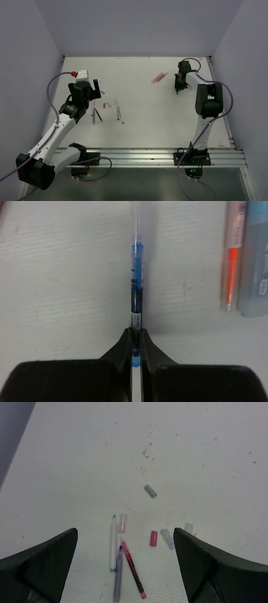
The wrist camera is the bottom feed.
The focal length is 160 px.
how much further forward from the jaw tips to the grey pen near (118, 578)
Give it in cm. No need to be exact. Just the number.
2
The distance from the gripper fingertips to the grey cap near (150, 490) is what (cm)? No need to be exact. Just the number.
22
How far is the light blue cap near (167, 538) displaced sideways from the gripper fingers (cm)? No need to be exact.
right 7
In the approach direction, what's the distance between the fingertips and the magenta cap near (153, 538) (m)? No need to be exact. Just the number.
0.09
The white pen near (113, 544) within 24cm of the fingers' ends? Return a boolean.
True
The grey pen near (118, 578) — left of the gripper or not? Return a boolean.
True
